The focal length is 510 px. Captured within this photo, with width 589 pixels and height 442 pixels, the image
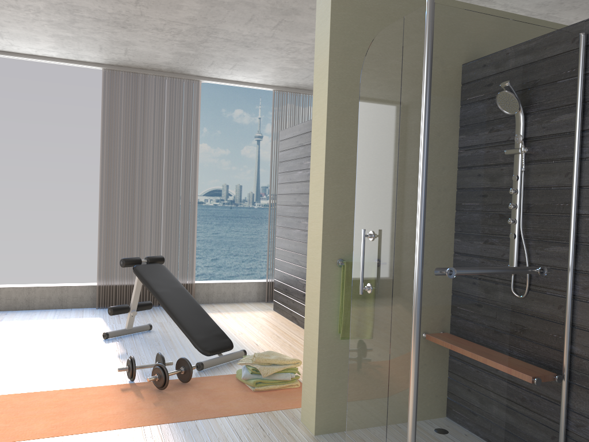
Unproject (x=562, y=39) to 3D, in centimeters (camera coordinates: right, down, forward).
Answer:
(117, -79, 223)

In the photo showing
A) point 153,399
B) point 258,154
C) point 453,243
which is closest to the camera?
point 453,243

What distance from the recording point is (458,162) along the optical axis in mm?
2047

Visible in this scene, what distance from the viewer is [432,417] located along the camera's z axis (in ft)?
6.73

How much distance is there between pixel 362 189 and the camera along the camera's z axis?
95.6 inches

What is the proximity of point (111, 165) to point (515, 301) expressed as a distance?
4833mm

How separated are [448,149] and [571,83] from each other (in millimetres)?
726

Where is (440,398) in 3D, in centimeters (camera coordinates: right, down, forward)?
(59, 72, 206)

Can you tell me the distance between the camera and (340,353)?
2843 millimetres

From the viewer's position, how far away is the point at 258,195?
3593cm

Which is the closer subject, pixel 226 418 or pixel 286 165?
pixel 226 418

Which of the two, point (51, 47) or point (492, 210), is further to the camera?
point (51, 47)

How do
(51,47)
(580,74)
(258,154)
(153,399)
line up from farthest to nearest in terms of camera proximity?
(258,154) → (51,47) → (153,399) → (580,74)

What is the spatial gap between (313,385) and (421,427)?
2.94 feet

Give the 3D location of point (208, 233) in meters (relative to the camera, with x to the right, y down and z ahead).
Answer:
(-6.16, 0.93, 36.53)

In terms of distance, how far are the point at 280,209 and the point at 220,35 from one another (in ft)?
6.99

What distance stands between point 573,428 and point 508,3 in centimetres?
286

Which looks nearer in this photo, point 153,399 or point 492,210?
point 492,210

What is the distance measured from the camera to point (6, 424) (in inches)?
110

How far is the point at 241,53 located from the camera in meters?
5.12

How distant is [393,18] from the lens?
288 centimetres

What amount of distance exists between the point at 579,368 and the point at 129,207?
490 cm

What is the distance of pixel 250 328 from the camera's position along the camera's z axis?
16.9 feet
